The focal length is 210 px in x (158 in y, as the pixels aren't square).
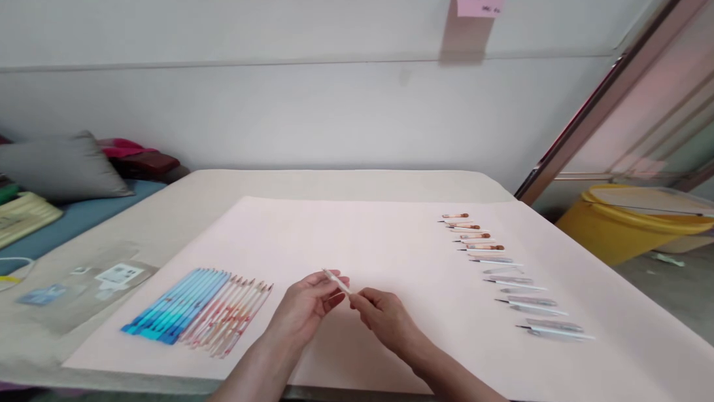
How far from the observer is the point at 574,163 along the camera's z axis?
4.540 feet

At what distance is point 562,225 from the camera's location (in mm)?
1077

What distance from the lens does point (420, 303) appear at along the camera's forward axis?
40.1 cm

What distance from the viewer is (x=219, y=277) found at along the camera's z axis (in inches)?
16.90

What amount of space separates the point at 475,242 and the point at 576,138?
758 mm

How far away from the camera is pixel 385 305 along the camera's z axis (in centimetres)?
30.1

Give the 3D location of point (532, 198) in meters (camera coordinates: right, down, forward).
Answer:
(0.873, -0.022, 1.082)

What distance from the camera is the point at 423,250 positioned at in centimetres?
50.7

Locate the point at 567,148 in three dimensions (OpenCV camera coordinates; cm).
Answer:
(83.0, -27.8, 86.2)

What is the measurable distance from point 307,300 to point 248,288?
0.628 ft

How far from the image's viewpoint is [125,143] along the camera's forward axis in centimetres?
73.9

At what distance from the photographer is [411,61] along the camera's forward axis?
629mm

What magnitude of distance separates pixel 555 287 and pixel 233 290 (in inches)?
24.84

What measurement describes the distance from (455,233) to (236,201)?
0.683 meters

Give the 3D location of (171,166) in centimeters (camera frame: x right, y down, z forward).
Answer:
(-77.9, -19.1, 82.1)

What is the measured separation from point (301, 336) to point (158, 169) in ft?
3.189

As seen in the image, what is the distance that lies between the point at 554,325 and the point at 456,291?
15.2cm

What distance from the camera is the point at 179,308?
0.367 meters
